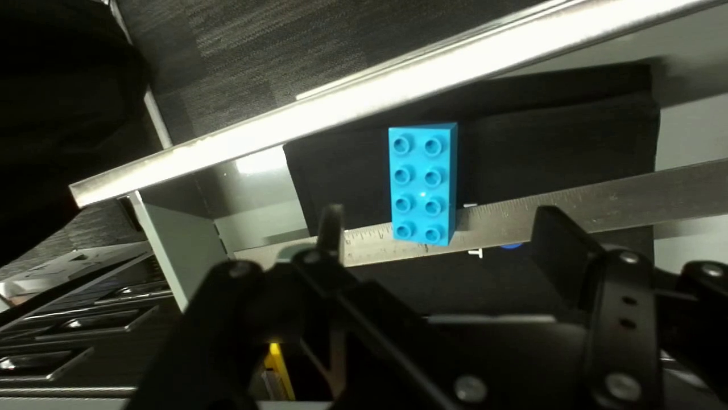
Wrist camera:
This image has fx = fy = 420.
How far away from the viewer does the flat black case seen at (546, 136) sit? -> roughly 23.5 cm
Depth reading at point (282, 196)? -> roughly 32.7 cm
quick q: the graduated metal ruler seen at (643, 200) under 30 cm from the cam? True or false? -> true
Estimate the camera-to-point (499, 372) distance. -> roughly 7.7 cm
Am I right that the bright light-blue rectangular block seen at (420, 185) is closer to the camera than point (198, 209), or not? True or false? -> true
